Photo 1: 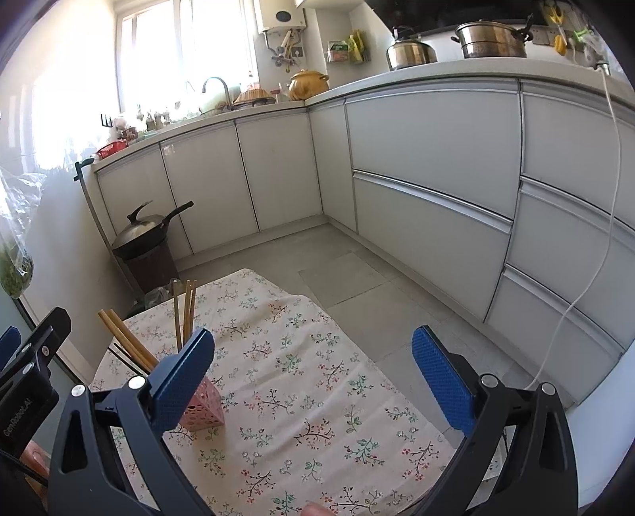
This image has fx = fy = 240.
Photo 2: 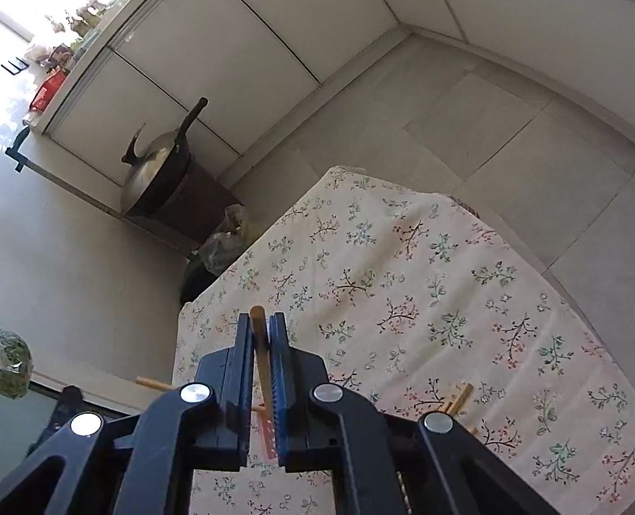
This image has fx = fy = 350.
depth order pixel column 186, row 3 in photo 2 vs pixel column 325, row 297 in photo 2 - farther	Pixel column 186, row 3 in photo 2
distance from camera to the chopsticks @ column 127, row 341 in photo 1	10.5 in
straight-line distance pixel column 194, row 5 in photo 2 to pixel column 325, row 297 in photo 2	38.5 in
